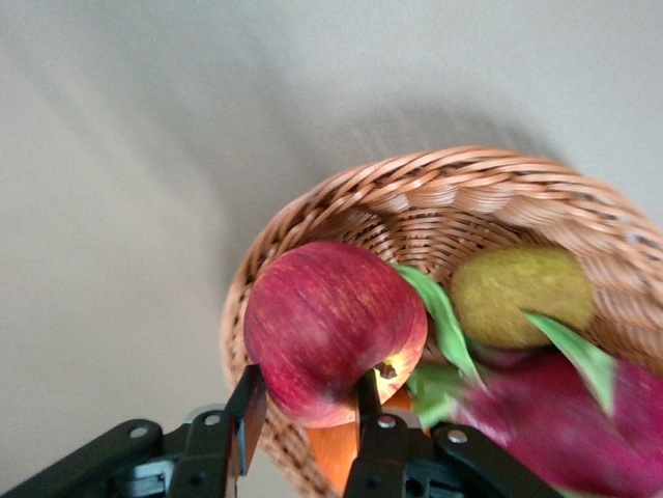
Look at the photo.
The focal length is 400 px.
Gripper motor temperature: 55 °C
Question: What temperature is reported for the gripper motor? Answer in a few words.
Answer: 55 °C

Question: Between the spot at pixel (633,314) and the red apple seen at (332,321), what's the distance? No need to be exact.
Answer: That's roughly 153 mm.

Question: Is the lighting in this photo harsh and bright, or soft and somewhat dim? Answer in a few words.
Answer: Soft and somewhat dim

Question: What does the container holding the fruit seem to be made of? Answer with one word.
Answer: Wicker

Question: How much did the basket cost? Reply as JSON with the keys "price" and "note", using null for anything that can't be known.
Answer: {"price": null, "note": "The photo doesn't show what the basket cost."}

